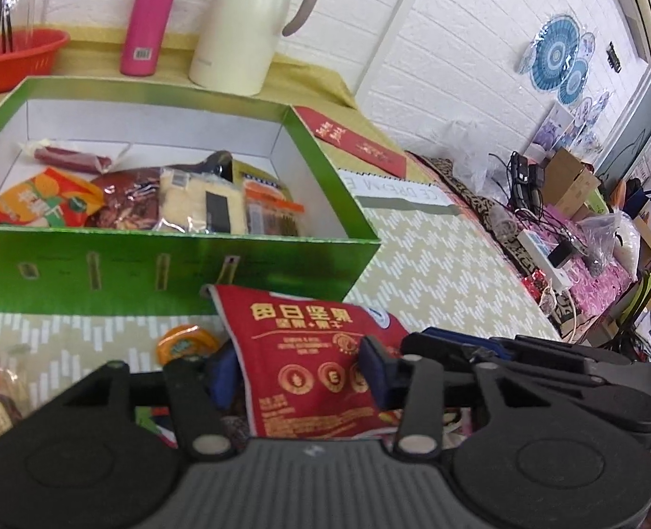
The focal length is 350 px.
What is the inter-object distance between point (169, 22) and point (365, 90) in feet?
1.486

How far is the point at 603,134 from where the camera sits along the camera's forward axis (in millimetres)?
1392

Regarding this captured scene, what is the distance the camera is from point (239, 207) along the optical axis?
24.3 centimetres

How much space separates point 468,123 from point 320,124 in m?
0.655

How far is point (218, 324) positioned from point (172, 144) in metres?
0.211

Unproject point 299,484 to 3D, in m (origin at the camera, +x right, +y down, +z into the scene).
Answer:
(-0.004, 0.037, 0.050)

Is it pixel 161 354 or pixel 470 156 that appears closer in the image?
pixel 161 354

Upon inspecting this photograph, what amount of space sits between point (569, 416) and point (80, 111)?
1.257ft

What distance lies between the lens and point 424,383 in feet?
0.284

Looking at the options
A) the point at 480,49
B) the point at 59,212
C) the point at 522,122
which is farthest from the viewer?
the point at 522,122

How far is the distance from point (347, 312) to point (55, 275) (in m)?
0.159

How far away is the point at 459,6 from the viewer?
2.052 ft

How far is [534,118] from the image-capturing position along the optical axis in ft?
3.483

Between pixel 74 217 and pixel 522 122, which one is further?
pixel 522 122

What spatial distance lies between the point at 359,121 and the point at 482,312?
0.440m

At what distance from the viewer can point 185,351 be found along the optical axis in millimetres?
177

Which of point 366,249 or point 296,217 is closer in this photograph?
point 366,249

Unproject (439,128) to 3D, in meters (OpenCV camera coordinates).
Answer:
(0.331, -0.390, 0.924)

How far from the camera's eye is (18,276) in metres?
0.129

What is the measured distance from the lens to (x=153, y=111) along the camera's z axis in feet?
0.926

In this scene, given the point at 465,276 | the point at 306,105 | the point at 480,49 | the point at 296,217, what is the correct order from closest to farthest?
the point at 296,217 → the point at 465,276 → the point at 306,105 → the point at 480,49

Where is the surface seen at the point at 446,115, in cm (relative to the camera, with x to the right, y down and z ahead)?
(34.6, -42.3, 89.6)

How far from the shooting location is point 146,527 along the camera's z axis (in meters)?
0.036
